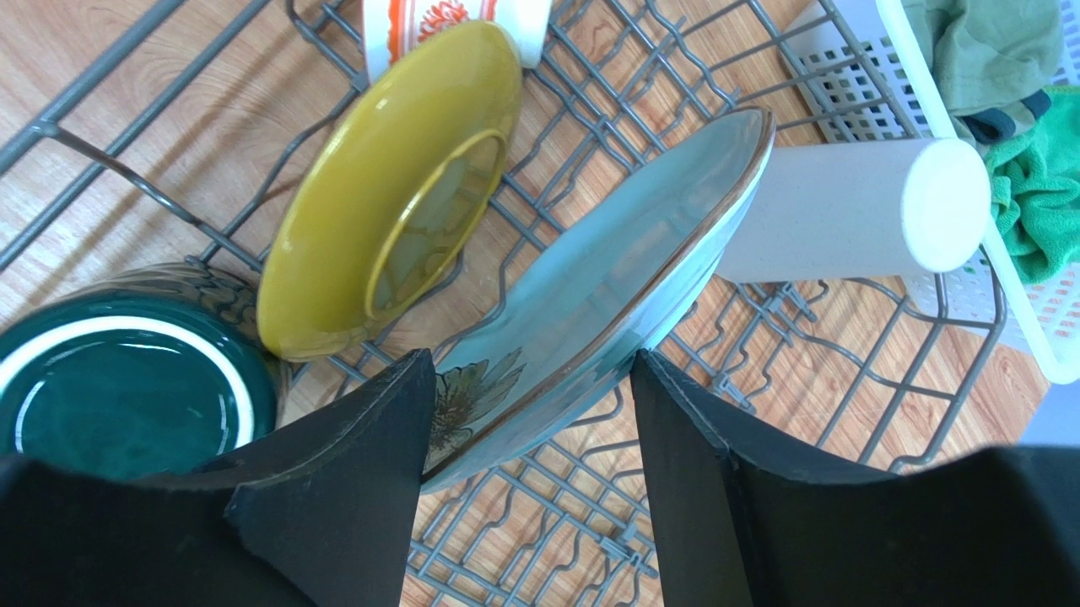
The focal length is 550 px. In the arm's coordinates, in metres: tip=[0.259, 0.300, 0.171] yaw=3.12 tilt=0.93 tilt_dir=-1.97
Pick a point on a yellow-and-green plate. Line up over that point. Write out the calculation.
Yellow-and-green plate: pixel (393, 190)
Going straight down, the gripper lands at: (407, 323)
Error right in the image: about -0.030 m
Error up in the image: about 0.050 m
Image right, in the arm's axes = (cos(yaw), sin(yaw)) = (cos(3.12), sin(3.12)) = (-1.000, 0.022)
Image up, in the arm's axes = (-sin(yaw), cos(yaw)) = (-0.022, -1.000)
Move = error right * image right + error up * image up = -0.030 * (-1.000, 0.022) + 0.050 * (-0.022, -1.000) = (0.029, -0.051) m
New position = tip + move = (0.259, 0.300) + (0.029, -0.051) = (0.288, 0.249) m
Distance to move = sqrt(0.029^2 + (-0.051)^2) = 0.059 m
Already lined up (within 0.02 m)? 0.059 >= 0.02, so no
